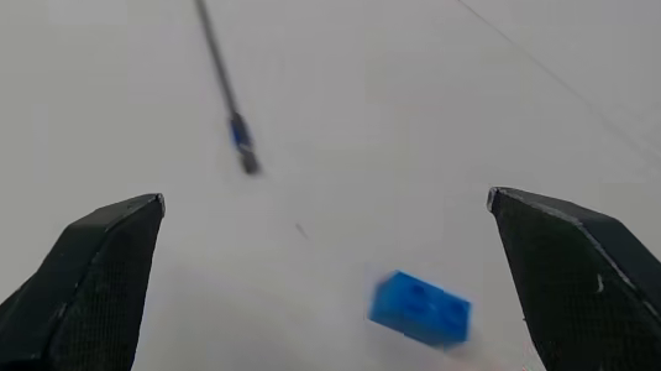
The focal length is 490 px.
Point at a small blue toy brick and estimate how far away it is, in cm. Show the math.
Pixel: (410, 306)
Edge pixels: (411, 336), (433, 286)
Size in the image = √((433 − 411)² + (336 − 286)²) = 55 px
Physical size ≈ 2.3 cm
Distance = focal length × physical size / size in the image = 490 × 2.3 / 55 = 20.5 cm
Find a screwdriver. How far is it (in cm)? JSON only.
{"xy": [242, 141], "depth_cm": 23.1}
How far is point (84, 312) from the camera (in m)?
0.065
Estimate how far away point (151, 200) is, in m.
0.096
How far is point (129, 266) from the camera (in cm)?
8.2
